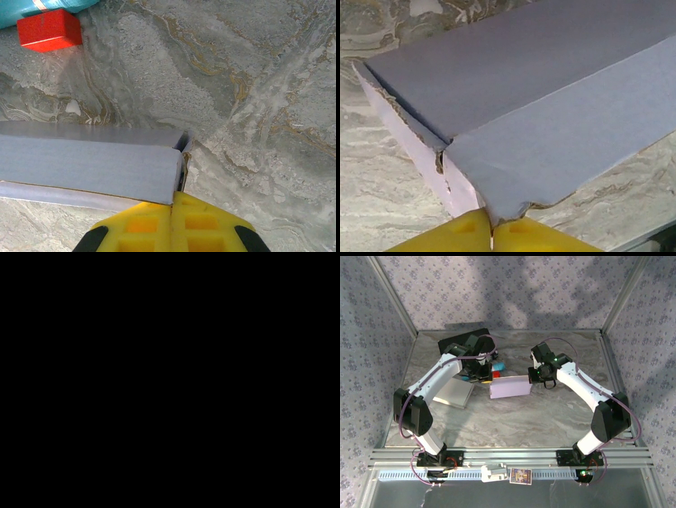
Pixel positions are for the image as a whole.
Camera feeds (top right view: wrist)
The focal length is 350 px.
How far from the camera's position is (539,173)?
9.7cm

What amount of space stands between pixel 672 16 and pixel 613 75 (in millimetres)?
58

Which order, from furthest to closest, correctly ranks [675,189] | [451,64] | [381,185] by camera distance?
[675,189], [381,185], [451,64]

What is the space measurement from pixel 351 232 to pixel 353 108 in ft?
0.32

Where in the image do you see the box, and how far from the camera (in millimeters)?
(571,79), 119 millimeters

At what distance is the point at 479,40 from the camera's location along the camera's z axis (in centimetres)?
18.6

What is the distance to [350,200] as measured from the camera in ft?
0.81

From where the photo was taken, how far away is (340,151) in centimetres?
23.0

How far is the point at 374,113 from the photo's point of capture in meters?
0.23

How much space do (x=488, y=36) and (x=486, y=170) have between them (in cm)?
11.0

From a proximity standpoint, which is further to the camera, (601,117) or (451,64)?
(451,64)

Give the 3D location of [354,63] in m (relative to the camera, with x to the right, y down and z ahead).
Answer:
(-0.091, -0.037, 0.202)

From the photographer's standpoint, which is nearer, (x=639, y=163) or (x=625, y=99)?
(x=625, y=99)

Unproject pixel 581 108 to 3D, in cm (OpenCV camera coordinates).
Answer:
(2.3, -0.6, 11.2)

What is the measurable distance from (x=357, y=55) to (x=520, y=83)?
0.14m

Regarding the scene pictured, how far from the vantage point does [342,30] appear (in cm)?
20.2

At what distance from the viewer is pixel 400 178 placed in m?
0.26

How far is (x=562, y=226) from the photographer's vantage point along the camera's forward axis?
0.37 metres
